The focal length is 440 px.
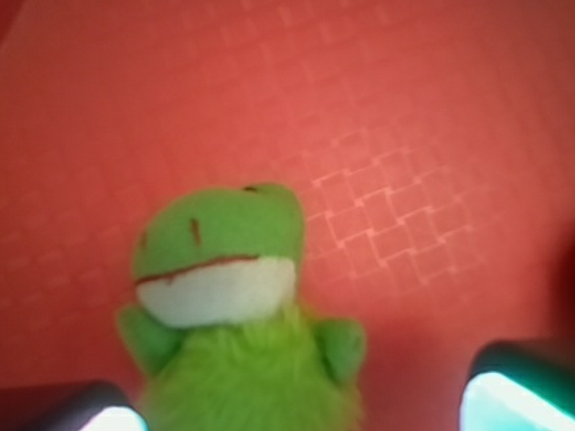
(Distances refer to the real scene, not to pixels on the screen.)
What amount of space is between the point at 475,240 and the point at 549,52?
2.53 inches

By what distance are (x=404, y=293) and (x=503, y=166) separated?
4.8 centimetres

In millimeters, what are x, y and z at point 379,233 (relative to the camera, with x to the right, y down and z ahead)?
(26, 5, 122)

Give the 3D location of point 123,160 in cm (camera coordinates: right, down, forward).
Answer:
(-4.5, -1.5, 12.3)

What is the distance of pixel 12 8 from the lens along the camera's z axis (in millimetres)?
123

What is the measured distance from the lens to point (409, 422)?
0.115m

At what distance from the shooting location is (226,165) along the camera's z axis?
12.3 cm

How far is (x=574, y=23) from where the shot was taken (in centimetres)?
13.2

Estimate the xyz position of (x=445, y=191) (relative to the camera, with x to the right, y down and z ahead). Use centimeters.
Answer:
(4.5, -0.7, 12.4)

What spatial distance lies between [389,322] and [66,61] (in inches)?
4.61

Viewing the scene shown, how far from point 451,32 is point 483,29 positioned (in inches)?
0.40

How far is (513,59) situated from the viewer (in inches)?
5.10

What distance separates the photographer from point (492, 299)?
0.392 ft

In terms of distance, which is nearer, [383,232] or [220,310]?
[220,310]

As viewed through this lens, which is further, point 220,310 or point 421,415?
point 421,415

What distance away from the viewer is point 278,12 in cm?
12.9

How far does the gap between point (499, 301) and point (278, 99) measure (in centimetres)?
8.5

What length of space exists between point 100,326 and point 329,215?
6.9 centimetres

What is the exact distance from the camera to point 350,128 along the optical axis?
0.125m

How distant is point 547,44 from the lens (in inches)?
5.14
